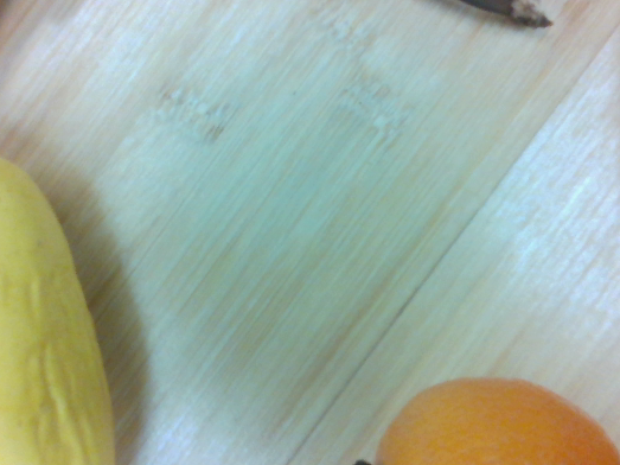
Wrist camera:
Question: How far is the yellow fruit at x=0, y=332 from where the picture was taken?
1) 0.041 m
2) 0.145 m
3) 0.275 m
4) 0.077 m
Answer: 2

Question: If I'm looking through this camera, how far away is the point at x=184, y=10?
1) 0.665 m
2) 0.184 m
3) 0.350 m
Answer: 2

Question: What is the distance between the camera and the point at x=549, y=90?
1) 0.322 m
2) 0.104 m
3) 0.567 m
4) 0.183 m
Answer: 4

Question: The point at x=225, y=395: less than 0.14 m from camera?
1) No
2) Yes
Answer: 1

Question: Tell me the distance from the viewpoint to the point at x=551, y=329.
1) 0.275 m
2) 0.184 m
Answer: 2

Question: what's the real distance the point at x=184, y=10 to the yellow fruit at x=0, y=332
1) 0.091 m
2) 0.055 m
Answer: 1

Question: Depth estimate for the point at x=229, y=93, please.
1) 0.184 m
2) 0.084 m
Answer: 1

